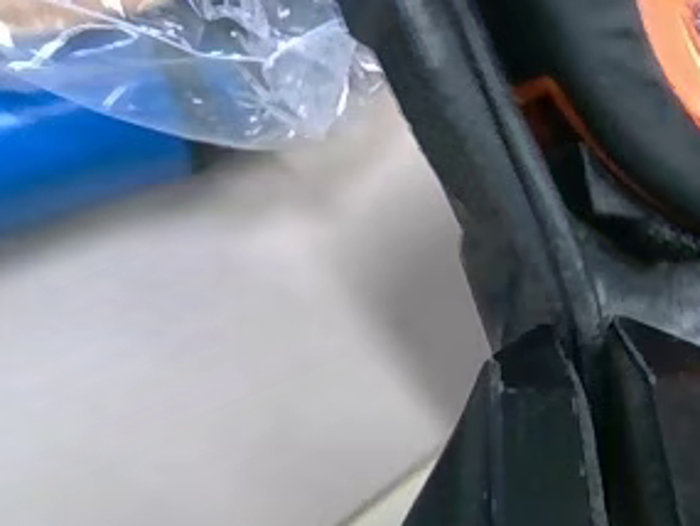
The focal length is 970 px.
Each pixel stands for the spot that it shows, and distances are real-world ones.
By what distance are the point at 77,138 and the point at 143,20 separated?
0.03 metres

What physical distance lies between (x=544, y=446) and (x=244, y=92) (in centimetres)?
14.0

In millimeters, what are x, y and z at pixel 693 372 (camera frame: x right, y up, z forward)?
(29, -9, 79)

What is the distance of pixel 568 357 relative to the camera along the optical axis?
0.09 meters

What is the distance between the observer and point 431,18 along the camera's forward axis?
0.312ft

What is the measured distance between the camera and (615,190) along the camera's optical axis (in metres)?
0.10

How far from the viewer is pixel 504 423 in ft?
0.24

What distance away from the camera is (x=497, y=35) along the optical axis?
0.10 metres

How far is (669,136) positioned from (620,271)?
0.02 metres

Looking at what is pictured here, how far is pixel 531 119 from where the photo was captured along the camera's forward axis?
10.2 cm

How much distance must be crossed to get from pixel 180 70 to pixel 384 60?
0.324 feet

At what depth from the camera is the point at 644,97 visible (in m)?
0.10

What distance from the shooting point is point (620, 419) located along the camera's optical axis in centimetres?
7.9

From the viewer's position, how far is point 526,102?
0.334 ft

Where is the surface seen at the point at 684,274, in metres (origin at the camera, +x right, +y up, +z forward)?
(0.038, -0.001, 0.108)

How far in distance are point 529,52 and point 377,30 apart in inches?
0.62

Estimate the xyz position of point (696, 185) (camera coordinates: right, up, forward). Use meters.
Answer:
(0.036, 0.008, 0.098)
